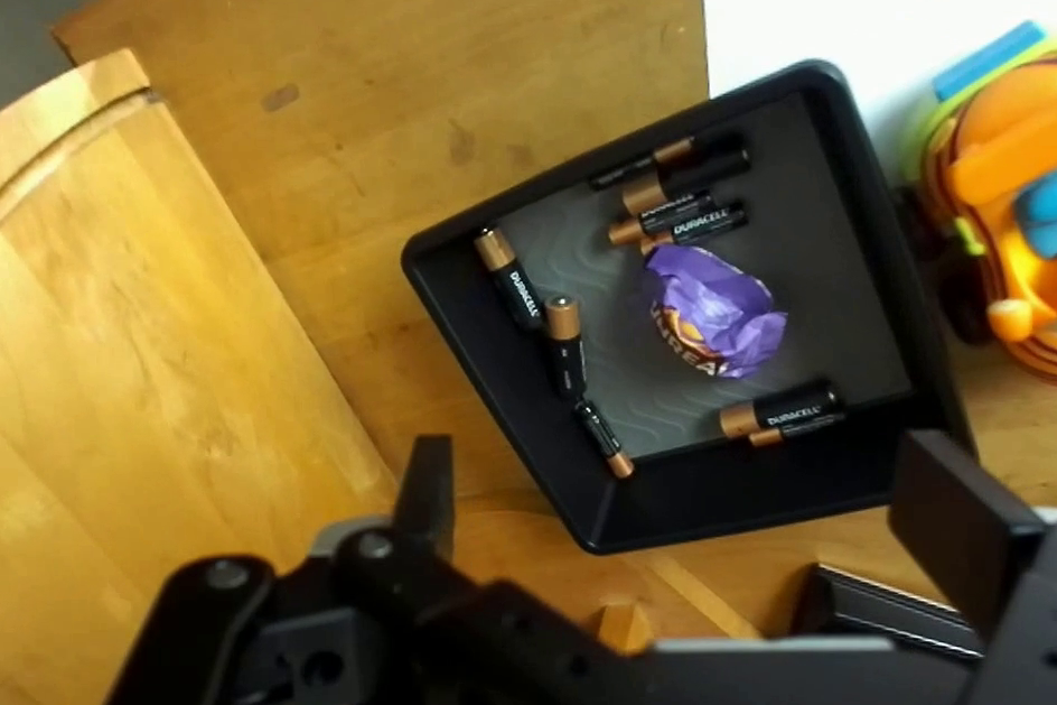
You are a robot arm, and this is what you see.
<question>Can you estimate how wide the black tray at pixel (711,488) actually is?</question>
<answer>17.0 cm</answer>
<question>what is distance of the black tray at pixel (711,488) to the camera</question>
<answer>36.5 cm</answer>
